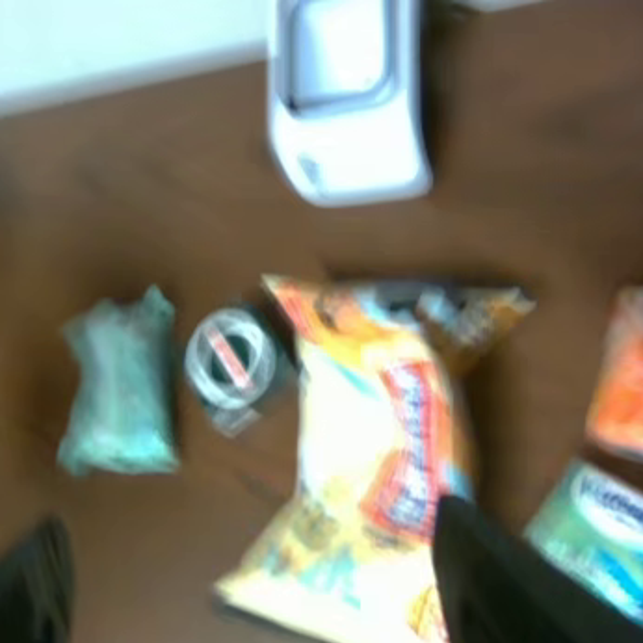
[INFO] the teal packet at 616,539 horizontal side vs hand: right
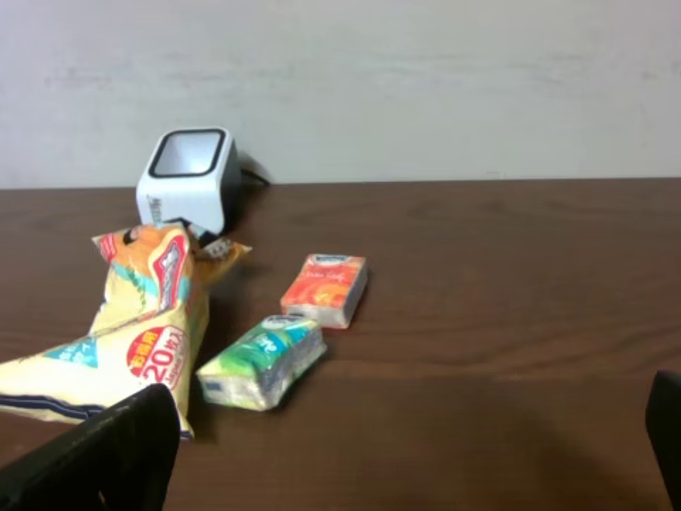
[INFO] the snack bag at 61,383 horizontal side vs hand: left
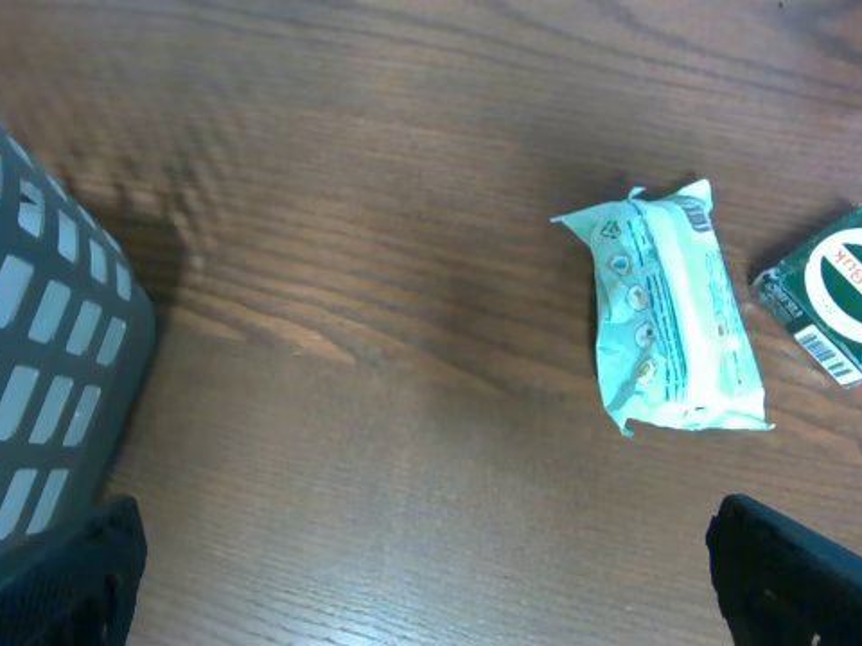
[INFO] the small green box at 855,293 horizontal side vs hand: right
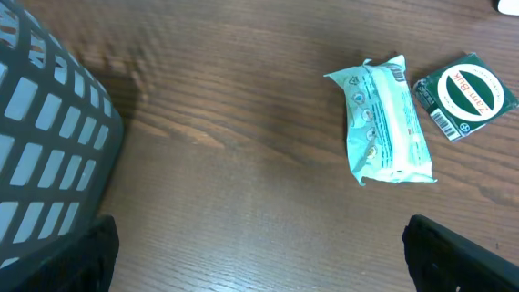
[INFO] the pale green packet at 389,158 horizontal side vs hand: right
